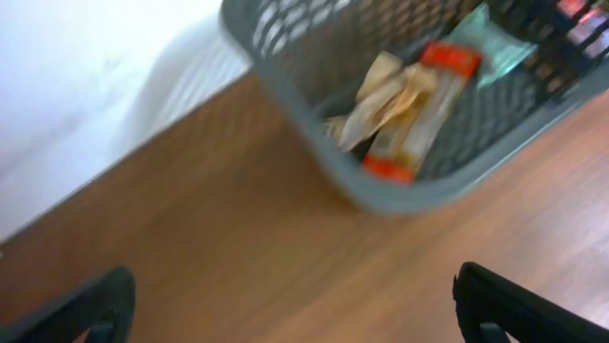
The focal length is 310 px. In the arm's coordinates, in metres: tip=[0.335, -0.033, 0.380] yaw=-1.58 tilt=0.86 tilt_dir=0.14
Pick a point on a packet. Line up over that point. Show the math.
Packet: pixel (401, 147)
Where the gripper would land: (349, 294)
Error right in the image ≈ 0.086 m
Error up in the image ≈ 0.199 m
Image right, in the arm's axes = (cos(yaw), sin(yaw)) = (cos(-1.58), sin(-1.58)) = (-0.009, -1.000)
Image up, in the arm's axes = (-sin(yaw), cos(yaw)) = (1.000, -0.009)
Move = error right · image right + error up · image up = 0.086 · (-0.009, -1.000) + 0.199 · (1.000, -0.009) = (0.198, -0.088) m
Target = tip + move = (0.335, -0.033) + (0.198, -0.088) = (0.533, -0.121) m
Length of the move = √(0.198² + (-0.088)²) = 0.217 m
Lined up to begin with (within 0.02 m)? 0.217 ≥ 0.02, so no
